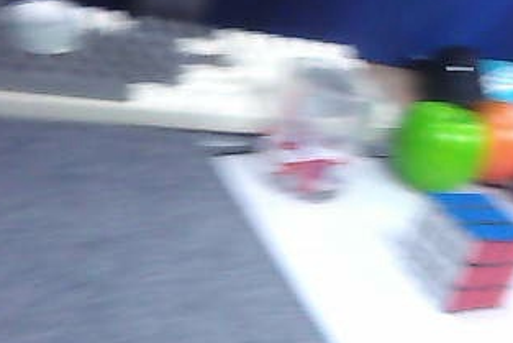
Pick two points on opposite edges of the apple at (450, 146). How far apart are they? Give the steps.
True size ≈ 7.6 cm
Endpoints: (394, 146), (485, 146)
Size in pixels = 485 - 394 = 91 px
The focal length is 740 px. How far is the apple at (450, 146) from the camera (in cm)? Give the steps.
Distance from the camera = focal length × true size / size in pixels = 740 × 7.6 / 91 = 61.8 cm
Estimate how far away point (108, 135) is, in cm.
50.8
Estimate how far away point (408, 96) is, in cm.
78.1
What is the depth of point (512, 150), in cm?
66.1
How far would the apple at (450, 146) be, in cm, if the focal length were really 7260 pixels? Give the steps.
Distance from the camera = focal length × true size / size in pixels = 7260 × 7.6 / 91 = 606.3 cm
